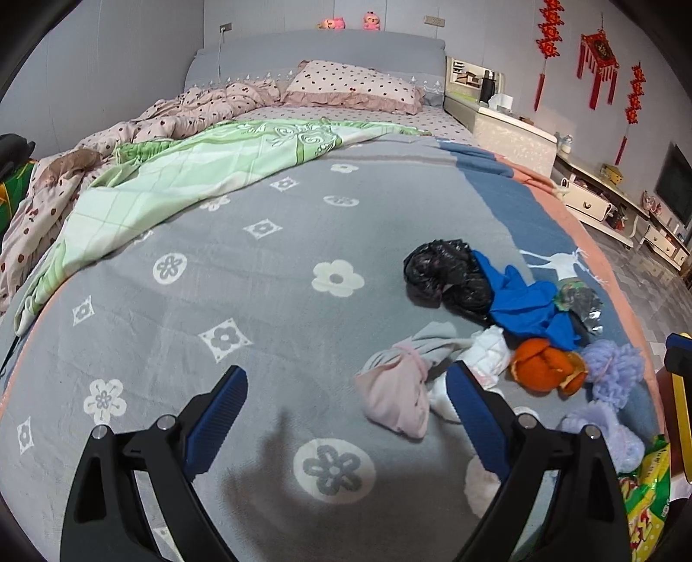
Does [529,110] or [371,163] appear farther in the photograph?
[529,110]

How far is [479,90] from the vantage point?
1.26 meters

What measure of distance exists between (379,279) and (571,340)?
0.18m

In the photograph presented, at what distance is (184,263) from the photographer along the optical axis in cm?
25.1

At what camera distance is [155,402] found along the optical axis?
14.8cm

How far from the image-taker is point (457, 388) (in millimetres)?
99

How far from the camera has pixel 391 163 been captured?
0.45m

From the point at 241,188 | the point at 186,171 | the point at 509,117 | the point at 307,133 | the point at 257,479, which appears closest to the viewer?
the point at 257,479

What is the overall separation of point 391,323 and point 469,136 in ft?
3.38

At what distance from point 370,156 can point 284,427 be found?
482mm

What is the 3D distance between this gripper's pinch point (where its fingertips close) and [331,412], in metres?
0.05

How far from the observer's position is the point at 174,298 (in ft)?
0.72

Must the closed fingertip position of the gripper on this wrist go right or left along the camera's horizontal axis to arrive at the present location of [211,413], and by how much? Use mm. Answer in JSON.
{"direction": "left", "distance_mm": 46}

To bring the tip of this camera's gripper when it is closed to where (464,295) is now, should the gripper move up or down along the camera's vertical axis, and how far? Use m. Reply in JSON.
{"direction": "up", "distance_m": 0.035}

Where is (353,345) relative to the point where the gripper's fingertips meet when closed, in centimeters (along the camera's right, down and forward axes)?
(0.6, 0.3, 6.8)

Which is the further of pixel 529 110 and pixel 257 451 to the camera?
pixel 529 110

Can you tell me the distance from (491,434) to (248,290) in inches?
8.56

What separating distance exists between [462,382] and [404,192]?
1.087ft

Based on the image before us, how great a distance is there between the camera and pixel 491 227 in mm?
309

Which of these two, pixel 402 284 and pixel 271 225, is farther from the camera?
pixel 271 225

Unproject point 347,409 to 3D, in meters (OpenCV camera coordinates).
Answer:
(0.001, 0.074, 0.162)

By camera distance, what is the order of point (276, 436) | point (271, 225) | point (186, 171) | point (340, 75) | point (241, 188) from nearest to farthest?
1. point (276, 436)
2. point (271, 225)
3. point (241, 188)
4. point (186, 171)
5. point (340, 75)

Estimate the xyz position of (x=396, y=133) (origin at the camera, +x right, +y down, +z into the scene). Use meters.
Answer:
(0.128, -0.408, 0.576)

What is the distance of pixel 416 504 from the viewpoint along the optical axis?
0.11 metres

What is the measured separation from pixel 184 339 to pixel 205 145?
0.51 m

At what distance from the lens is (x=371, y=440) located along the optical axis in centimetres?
14.6

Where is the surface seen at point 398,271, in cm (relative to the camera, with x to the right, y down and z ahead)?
(5.1, -2.3, 25.3)
